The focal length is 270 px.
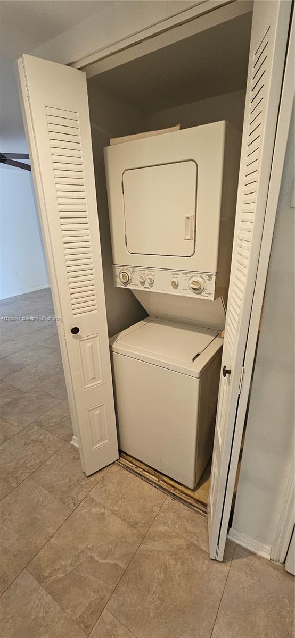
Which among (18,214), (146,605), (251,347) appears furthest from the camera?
(18,214)

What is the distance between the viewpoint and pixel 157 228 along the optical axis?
138 cm

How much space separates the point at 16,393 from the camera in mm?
2646

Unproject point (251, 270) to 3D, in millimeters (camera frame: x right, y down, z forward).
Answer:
(312, -147, 822)

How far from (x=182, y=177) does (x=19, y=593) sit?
1991 mm

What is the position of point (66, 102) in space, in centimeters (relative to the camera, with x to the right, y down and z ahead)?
(-35, -95, 120)

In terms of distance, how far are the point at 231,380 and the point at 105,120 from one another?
62.8 inches

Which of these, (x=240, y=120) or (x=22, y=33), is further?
(x=240, y=120)

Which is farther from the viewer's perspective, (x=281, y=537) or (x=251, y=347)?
(x=281, y=537)

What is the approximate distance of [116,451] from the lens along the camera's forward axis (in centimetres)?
182

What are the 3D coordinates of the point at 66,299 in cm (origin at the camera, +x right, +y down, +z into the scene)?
(-41, -10, 138)

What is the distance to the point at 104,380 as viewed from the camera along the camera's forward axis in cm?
162

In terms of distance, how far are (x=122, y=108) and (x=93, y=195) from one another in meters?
0.77

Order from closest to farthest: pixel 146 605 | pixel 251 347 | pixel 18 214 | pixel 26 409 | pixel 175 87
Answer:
pixel 251 347
pixel 146 605
pixel 175 87
pixel 26 409
pixel 18 214

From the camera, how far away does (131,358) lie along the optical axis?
5.06ft

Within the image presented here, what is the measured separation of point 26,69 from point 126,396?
162cm

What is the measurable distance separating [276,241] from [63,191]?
949mm

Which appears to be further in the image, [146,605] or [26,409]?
[26,409]

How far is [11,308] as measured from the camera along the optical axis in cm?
521

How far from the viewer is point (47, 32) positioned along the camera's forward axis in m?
1.17

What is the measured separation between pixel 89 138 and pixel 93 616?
208 cm

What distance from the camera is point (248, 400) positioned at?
110 centimetres

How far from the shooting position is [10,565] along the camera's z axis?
1300 mm
